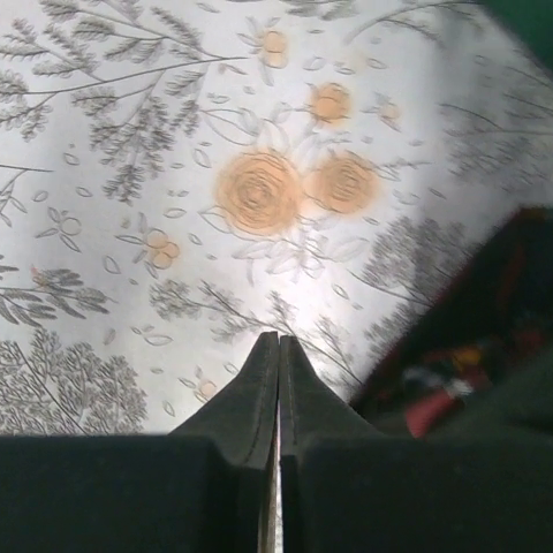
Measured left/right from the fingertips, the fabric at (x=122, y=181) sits 7 cm to the left.
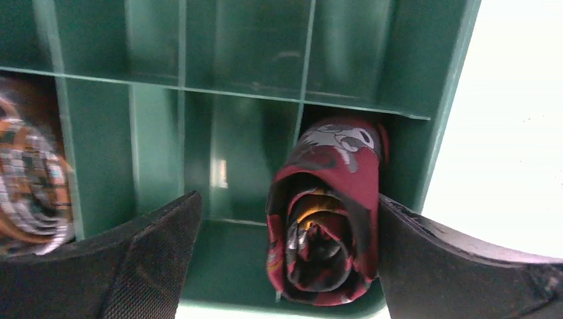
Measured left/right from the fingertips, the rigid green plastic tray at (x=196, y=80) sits 6 cm to the left.
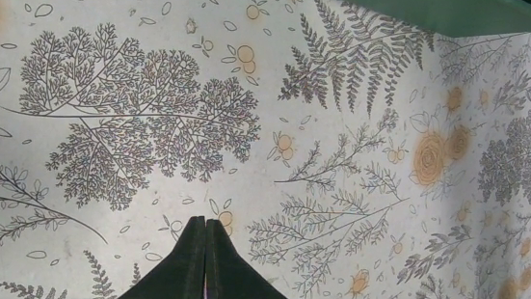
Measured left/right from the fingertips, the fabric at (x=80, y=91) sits 6 cm to the left.
